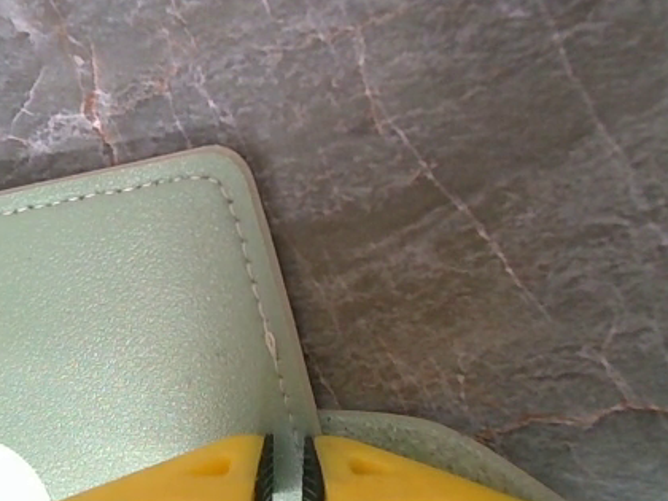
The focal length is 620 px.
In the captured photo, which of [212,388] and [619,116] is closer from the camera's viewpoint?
[619,116]

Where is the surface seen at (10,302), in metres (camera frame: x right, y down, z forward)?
(-0.053, 0.009, 0.099)

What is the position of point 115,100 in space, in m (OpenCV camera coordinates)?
(-0.030, -0.020, 0.082)

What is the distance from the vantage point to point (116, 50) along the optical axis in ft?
0.259

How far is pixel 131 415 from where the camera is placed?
101 mm

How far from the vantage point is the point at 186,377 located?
0.096 m

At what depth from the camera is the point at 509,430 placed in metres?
0.087

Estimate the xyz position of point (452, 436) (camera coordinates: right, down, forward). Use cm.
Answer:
(1.6, 2.6, 8.9)

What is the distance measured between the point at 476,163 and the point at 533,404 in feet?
0.111

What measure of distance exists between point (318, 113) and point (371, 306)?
0.087 ft

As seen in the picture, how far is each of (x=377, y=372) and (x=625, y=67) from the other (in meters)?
0.049

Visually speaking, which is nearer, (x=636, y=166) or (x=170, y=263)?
(x=636, y=166)

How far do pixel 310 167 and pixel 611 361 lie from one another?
4.4 cm

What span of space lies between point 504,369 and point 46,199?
0.228ft

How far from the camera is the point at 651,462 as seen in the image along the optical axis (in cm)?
8.3

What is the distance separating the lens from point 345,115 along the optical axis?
0.075 metres

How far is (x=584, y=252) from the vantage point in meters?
0.074

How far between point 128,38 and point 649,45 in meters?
0.061

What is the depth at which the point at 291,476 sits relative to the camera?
3.89 inches

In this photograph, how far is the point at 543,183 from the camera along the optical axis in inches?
2.84

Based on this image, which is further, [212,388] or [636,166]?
[212,388]
